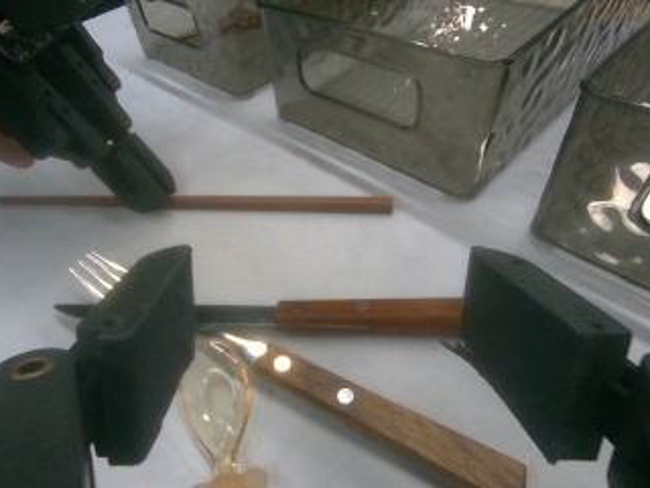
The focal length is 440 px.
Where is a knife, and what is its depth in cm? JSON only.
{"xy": [384, 316], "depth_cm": 18.0}
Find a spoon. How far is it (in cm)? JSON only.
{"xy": [214, 391], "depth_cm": 18.0}
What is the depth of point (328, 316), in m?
0.183
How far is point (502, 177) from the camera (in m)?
0.241
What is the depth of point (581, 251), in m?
0.193
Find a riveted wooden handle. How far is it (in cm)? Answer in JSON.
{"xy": [466, 462], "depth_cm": 14.2}
